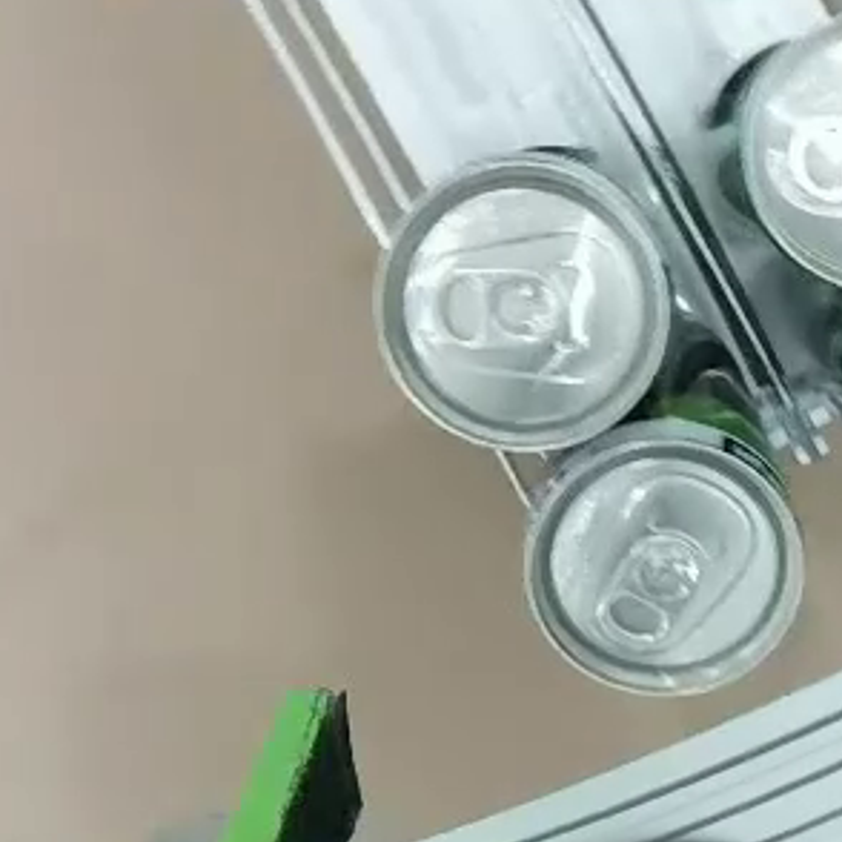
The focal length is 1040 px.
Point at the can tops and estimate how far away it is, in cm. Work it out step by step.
Position in the image: (663, 551)
Opposite edges: (567, 658), (757, 468)
Size in the image = sqrt((757 - 567)**2 + (658 - 468)**2) = 269 px
Actual size ~ 5.4 cm
Distance = focal length * actual size / size in the image = 1040 * 5.4 / 269 = 20.9 cm
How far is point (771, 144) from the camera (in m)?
0.181
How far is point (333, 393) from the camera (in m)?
0.354
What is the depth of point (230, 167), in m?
0.342
